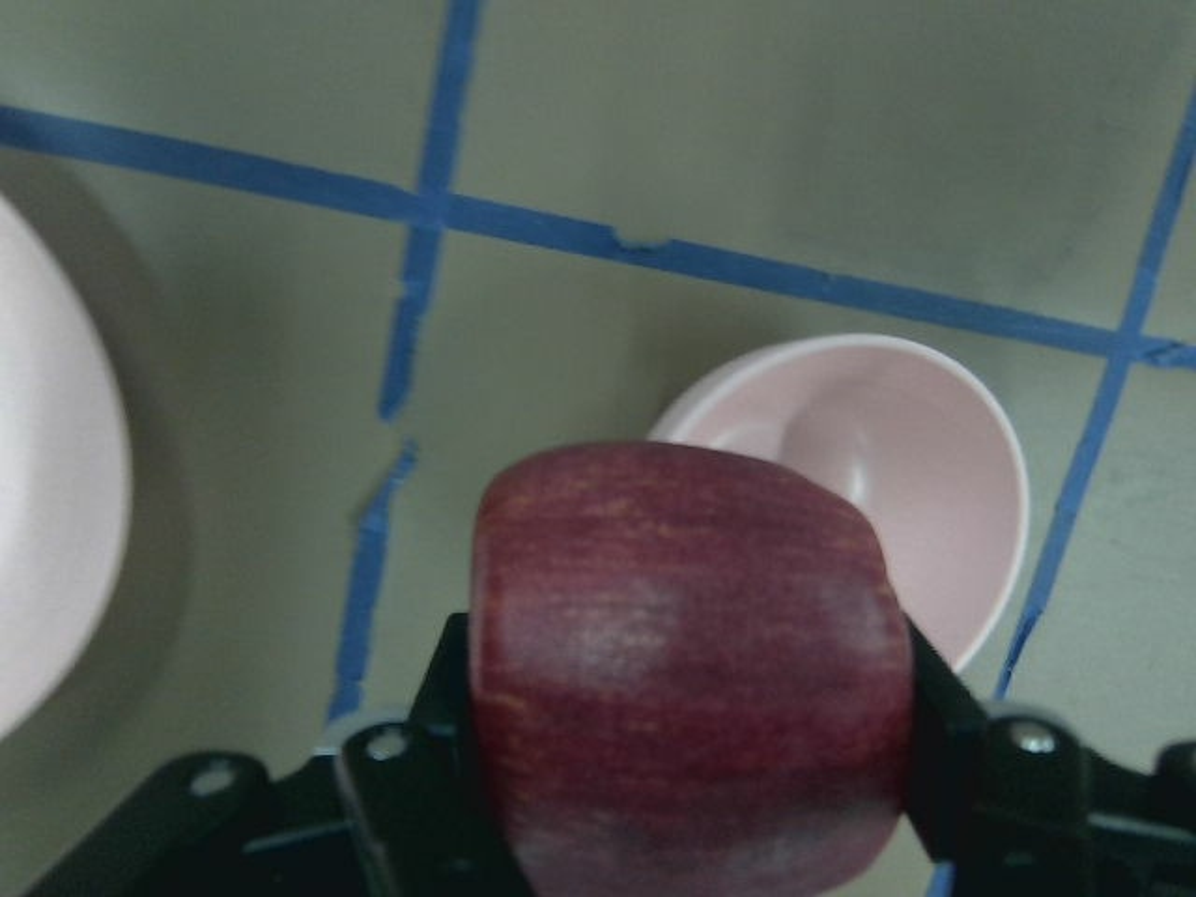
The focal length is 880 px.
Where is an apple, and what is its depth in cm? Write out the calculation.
Position in the image: (692, 664)
Edges: (469, 669), (911, 669)
Apparent size = 911 - 469 = 442 px
True size: about 6.4 cm
Depth = focal length * true size / apparent size = 880 * 6.4 / 442 = 12.7 cm
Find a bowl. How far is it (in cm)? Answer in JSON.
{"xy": [873, 415], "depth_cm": 27.9}
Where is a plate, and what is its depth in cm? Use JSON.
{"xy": [64, 434], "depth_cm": 22.8}
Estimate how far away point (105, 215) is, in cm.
23.0
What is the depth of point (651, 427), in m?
0.279
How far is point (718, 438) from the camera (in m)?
0.284
